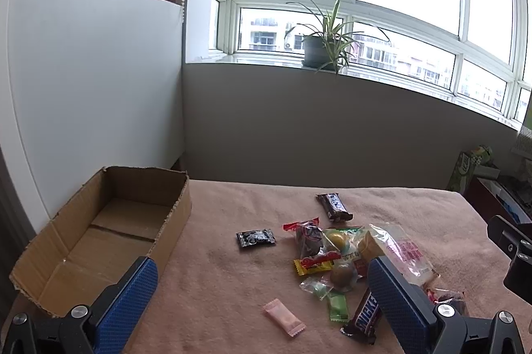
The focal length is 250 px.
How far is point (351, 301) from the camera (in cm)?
26.1
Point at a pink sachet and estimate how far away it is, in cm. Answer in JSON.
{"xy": [284, 322], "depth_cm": 23.7}
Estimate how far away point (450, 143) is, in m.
0.785
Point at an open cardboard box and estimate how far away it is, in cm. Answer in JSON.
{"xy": [106, 236], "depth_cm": 30.8}
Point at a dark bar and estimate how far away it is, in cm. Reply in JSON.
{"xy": [334, 206], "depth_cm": 38.5}
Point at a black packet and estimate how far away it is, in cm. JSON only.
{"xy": [256, 238], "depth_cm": 33.1}
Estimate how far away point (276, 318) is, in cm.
24.1
